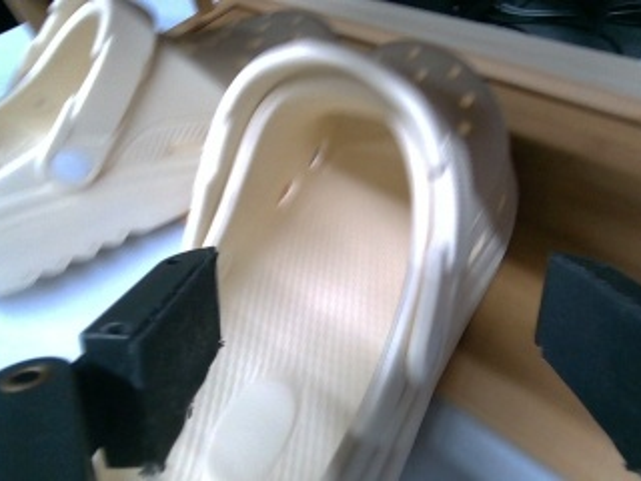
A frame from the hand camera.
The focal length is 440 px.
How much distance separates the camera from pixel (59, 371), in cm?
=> about 6 cm
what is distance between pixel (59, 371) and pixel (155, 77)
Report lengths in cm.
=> about 18 cm
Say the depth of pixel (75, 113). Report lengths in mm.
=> about 197 mm
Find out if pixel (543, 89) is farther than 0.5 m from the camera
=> no
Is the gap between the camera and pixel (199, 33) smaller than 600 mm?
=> yes
